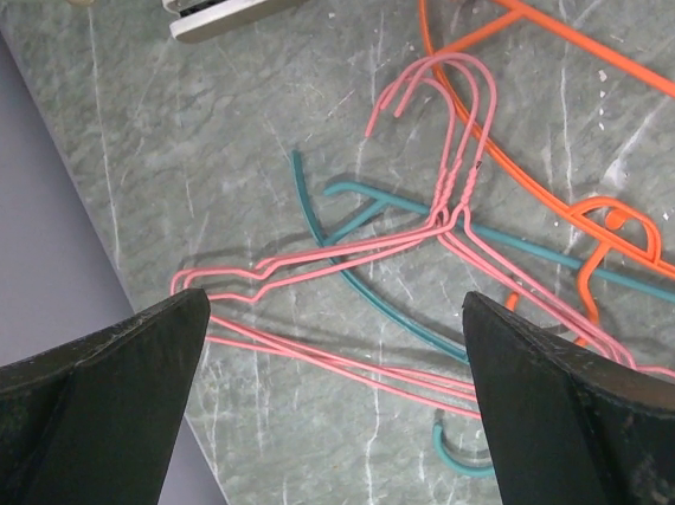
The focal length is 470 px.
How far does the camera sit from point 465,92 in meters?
0.304

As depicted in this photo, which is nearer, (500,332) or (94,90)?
(500,332)

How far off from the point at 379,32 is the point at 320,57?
1.76 inches

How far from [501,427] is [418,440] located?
0.912ft

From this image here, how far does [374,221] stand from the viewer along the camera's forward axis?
0.341m

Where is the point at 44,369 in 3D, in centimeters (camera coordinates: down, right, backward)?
(2.1, -5.3, -8.5)

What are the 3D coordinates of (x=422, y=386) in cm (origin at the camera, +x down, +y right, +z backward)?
(10.4, 6.6, -35.9)

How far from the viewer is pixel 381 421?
37.6 cm

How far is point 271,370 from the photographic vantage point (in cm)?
39.4

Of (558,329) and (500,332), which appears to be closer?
(500,332)

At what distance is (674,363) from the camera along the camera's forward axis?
0.305 m

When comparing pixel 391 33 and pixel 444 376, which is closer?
pixel 391 33

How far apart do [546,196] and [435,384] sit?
6.16 inches

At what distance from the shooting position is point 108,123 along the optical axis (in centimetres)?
38.4

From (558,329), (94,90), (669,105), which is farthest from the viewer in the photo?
(94,90)

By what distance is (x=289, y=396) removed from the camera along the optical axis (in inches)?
15.57

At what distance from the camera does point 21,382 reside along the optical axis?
0.077 meters

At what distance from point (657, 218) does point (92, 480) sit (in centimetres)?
32.8

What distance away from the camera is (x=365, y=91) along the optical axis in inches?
12.68

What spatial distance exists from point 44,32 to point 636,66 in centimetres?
44.2

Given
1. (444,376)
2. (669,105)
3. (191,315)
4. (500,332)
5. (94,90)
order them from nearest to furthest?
(500,332)
(191,315)
(669,105)
(444,376)
(94,90)

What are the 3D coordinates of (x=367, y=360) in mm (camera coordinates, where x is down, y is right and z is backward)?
(85, 24, -368)

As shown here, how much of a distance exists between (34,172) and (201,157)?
0.537 ft
